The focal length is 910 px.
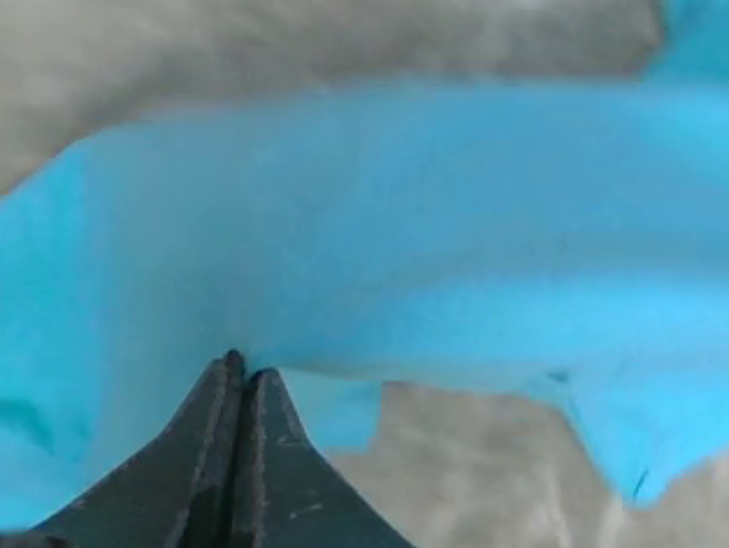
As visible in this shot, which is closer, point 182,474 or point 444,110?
point 182,474

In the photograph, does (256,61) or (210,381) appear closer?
(210,381)

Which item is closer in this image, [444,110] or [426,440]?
[444,110]

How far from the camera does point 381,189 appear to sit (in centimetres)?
23.0

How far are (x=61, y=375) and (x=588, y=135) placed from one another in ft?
0.537

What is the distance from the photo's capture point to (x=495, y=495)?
0.354 meters

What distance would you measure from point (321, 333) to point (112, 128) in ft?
0.332

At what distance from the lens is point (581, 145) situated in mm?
236

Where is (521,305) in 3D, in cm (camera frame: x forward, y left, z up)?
(21.6, -3.6, -0.7)

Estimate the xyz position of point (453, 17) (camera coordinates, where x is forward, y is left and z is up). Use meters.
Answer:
(0.304, -0.029, 0.085)

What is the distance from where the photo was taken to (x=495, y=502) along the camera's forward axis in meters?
0.355

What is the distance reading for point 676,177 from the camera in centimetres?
23.5

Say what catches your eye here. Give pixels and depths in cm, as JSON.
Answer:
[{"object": "cloth", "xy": [521, 235], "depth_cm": 22.3}]

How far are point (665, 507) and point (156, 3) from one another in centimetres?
28.9

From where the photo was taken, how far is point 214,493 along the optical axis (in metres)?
0.092

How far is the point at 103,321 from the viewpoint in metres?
0.263

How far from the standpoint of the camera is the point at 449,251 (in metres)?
0.220

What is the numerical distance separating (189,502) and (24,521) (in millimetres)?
210
